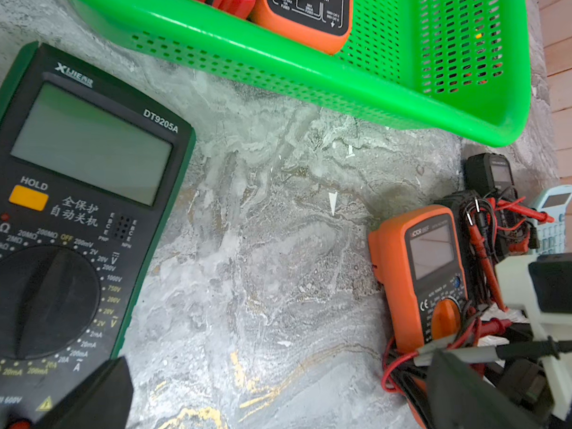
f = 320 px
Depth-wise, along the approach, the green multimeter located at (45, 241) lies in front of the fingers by 2.0 inches.
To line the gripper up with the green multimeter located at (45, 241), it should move 3.9 inches to the left and 0.3 inches up.
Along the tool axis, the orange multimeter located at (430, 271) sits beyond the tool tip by 5.7 inches.
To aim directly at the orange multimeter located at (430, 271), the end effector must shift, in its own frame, down.
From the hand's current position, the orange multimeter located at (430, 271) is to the right.
